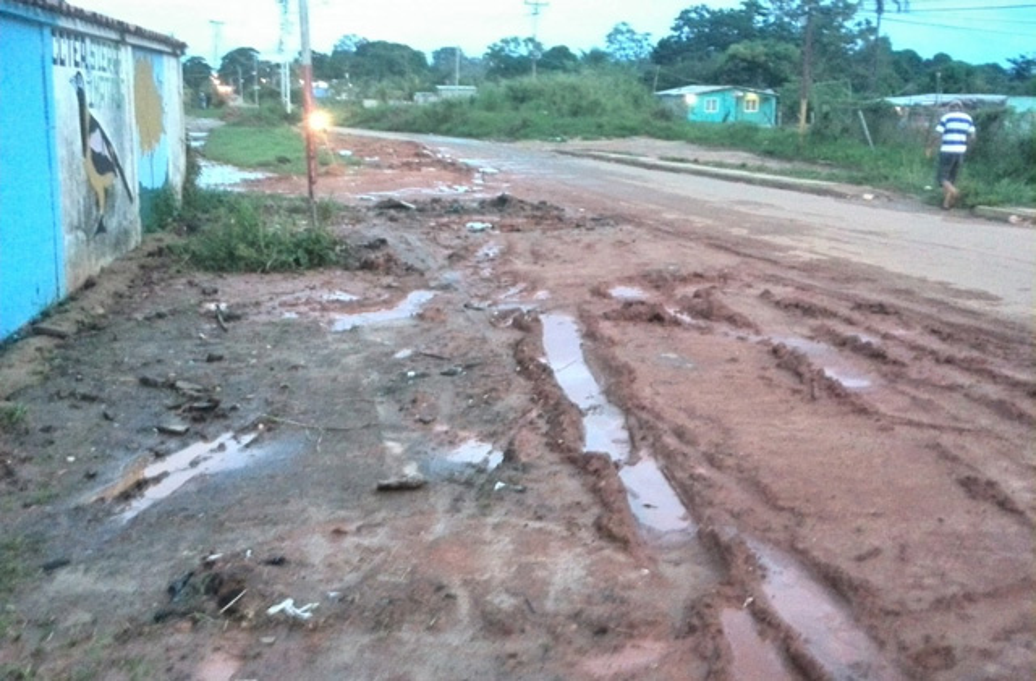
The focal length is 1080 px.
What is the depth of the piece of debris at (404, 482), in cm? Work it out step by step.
Edges: (375, 485), (427, 481)
Real size ≈ 27.6 cm
Size in pixels = √((427 - 375)² + (485 - 481)²) = 52 px
Distance = focal length × real size / size in pixels = 1080 × 27.6 / 52 = 573.2 cm
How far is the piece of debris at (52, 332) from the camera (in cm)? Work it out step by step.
Edges: (32, 326), (71, 334)
Real size ≈ 32.0 cm
Size in pixels = √((71 - 32)² + (334 - 326)²) = 40 px
Distance = focal length × real size / size in pixels = 1080 × 32.0 / 40 = 864.0 cm
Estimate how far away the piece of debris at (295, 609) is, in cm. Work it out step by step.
Edges: (267, 609), (313, 615)
Real size ≈ 19.0 cm
Size in pixels = √((313 - 267)² + (615 - 609)²) = 46 px
Distance = focal length × real size / size in pixels = 1080 × 19.0 / 46 = 446.1 cm
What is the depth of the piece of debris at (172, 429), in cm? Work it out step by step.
Edges: (156, 429), (189, 429)
Real size ≈ 21.2 cm
Size in pixels = 189 - 156 = 33 px
Distance = focal length × real size / size in pixels = 1080 × 21.2 / 33 = 693.8 cm
